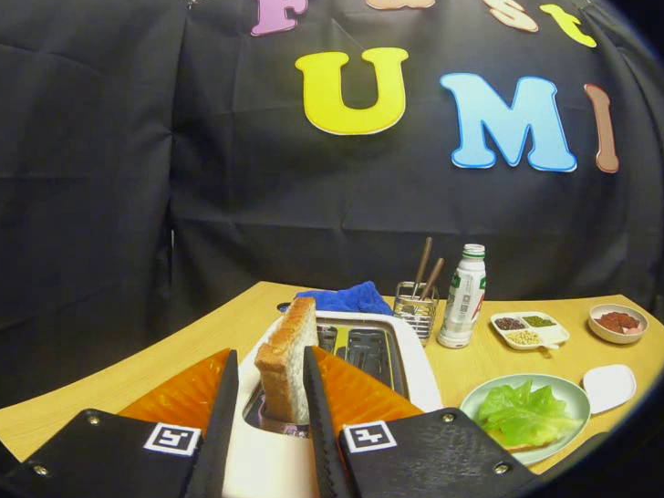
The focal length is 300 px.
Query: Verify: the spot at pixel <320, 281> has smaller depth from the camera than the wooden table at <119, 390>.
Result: No
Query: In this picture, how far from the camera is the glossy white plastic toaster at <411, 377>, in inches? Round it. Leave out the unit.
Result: 6
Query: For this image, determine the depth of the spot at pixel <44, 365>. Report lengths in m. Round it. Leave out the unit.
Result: 0.43
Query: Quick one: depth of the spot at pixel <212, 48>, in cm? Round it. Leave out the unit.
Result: 74
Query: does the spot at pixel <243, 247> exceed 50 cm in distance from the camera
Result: Yes
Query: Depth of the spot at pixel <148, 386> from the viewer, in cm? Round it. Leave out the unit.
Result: 31
